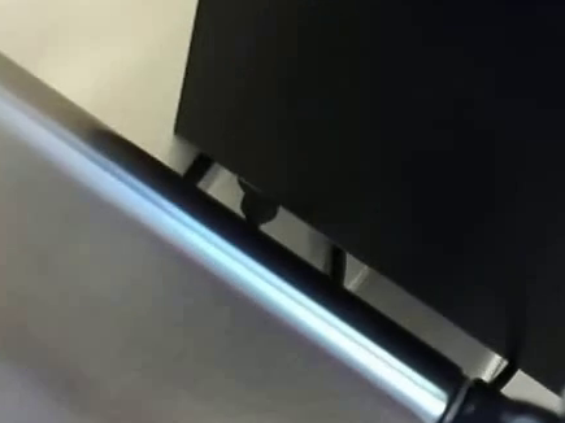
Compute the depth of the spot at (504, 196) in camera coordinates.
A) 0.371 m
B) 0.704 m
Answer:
A)
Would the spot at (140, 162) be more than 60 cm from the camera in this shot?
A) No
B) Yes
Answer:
A)
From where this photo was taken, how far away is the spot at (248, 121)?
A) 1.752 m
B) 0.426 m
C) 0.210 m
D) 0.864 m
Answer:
B)
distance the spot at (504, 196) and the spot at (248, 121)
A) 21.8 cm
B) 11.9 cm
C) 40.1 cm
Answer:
B)
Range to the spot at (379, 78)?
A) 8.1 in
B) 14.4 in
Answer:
B)
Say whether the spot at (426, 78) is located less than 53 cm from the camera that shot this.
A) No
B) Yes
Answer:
B)
